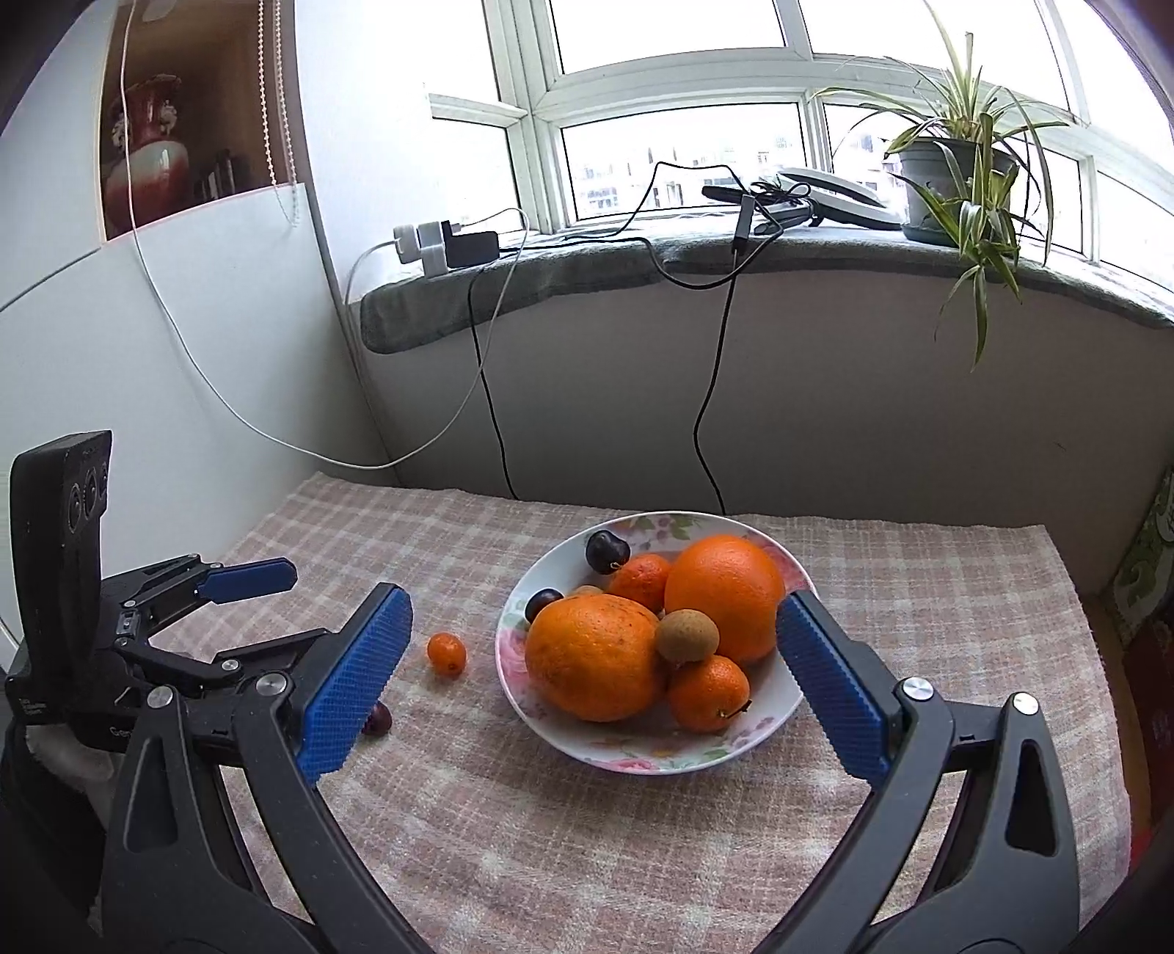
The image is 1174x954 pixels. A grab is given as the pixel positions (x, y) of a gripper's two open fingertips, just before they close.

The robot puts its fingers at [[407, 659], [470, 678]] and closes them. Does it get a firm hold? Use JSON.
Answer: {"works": false, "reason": "slips"}

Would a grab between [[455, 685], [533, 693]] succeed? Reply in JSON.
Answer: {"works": false, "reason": "misses"}

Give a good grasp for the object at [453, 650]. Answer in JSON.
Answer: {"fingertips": [[442, 623], [459, 698]]}

